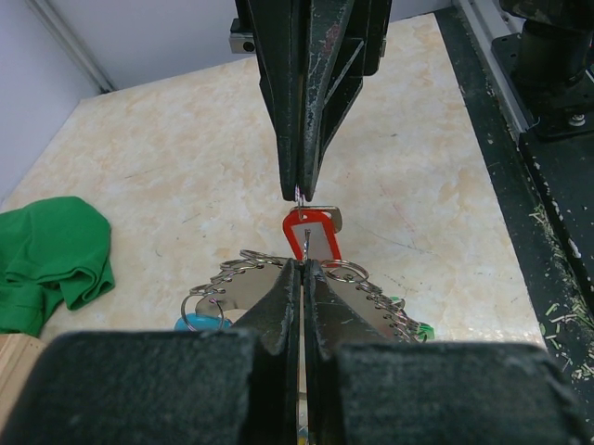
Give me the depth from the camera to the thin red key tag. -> About 0.154 metres
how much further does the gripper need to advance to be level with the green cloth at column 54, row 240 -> About 0.180 metres
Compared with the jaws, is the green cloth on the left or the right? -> Left
